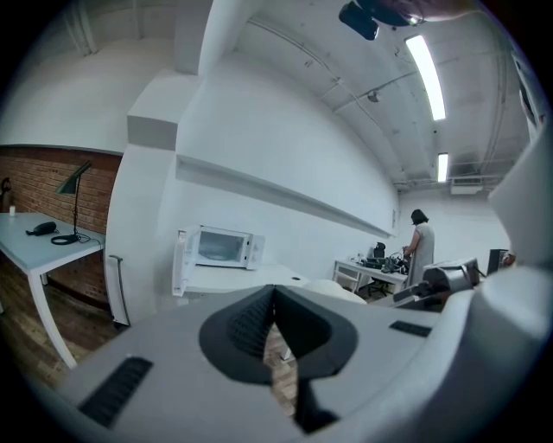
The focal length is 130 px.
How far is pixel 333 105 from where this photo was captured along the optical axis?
154.9cm

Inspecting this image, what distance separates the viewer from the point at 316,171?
142.0 cm

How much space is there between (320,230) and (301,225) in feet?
1.133

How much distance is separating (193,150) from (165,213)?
1.717 ft

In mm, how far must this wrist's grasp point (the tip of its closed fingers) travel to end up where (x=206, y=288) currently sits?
552

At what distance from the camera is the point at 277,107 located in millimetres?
1153

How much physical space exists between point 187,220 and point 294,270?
122.8 centimetres

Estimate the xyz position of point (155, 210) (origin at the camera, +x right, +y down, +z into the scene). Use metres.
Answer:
(-0.799, -0.073, 0.675)

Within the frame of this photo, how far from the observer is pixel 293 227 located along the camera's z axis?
145.7 centimetres

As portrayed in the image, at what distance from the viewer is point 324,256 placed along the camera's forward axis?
1.742 metres

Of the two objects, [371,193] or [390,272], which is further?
[371,193]

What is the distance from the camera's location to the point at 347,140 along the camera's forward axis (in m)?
1.826

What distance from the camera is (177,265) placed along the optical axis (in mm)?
368

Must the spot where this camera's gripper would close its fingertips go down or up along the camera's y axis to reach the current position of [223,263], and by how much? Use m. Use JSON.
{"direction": "down", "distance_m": 0.215}

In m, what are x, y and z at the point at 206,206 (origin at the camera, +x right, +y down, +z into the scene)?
(-0.583, -0.130, 1.016)

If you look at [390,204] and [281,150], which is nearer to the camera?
[281,150]

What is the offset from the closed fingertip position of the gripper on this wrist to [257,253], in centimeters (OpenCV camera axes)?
(-13.9, 15.7, 74.8)

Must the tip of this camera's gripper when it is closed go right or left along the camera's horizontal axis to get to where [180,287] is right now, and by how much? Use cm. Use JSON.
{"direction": "left", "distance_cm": 34.7}

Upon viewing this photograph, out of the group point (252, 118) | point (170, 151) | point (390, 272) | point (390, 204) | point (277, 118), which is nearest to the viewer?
point (170, 151)

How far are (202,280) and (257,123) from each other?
132.9cm

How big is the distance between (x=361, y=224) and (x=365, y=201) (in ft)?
1.601

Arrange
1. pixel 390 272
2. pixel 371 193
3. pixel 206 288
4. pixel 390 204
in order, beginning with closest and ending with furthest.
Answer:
pixel 206 288, pixel 390 272, pixel 371 193, pixel 390 204

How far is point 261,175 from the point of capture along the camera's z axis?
3.557 ft

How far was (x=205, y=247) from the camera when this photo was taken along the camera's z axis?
92.8 cm

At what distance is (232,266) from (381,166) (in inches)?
154.99

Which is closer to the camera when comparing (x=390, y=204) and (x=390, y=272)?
(x=390, y=272)

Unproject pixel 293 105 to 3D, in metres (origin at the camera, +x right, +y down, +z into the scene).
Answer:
(0.202, -1.391, 1.255)
